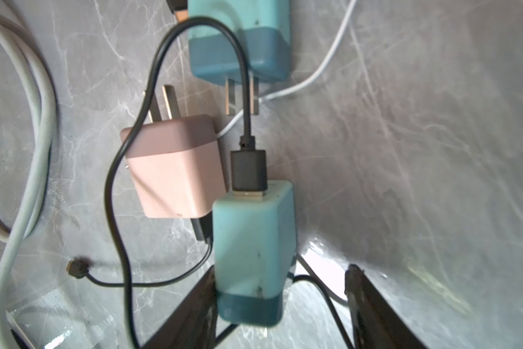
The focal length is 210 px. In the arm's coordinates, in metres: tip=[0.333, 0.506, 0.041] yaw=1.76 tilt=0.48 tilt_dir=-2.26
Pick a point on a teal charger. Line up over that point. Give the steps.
Teal charger: at (253, 249)
Spot straight below the gripper: (285, 276)
Gap right in the image ≈ -0.006 m
Gap up in the image ≈ 0.021 m
Image right, in the arm's axes = (cos(yaw), sin(yaw)) = (cos(1.76), sin(1.76)) = (-0.188, 0.982)
Image up, in the arm's axes = (-sin(yaw), cos(yaw)) = (-0.982, -0.188)
Move = gap right × image right + gap up × image up = -0.006 × (-0.188, 0.982) + 0.021 × (-0.982, -0.188) = (-0.019, -0.010) m
Goal = tip + move = (0.333, 0.506) + (-0.019, -0.010) = (0.314, 0.496) m
Distance to move = √((-0.019)² + (-0.010)²) = 0.021 m
Lined up before moving (within 0.02 m)? 0.021 ≥ 0.02, so no
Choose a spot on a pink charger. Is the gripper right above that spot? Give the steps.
Pink charger: at (174, 170)
Spot straight below the gripper: (285, 276)
Gap right in the image ≈ -0.051 m
Gap up in the image ≈ 0.043 m
Image right, in the arm's axes = (cos(yaw), sin(yaw)) = (cos(1.76), sin(1.76)) = (-0.188, 0.982)
Image up, in the arm's axes = (-sin(yaw), cos(yaw)) = (-0.982, -0.188)
Move = gap right × image right + gap up × image up = -0.051 × (-0.188, 0.982) + 0.043 × (-0.982, -0.188) = (-0.033, -0.058) m
Goal = tip + move = (0.333, 0.506) + (-0.033, -0.058) = (0.300, 0.448) m
Distance to move = √((-0.033)² + (-0.058)²) = 0.067 m
Lined up (within 0.02 m)? 0.067 ≥ 0.02, so no
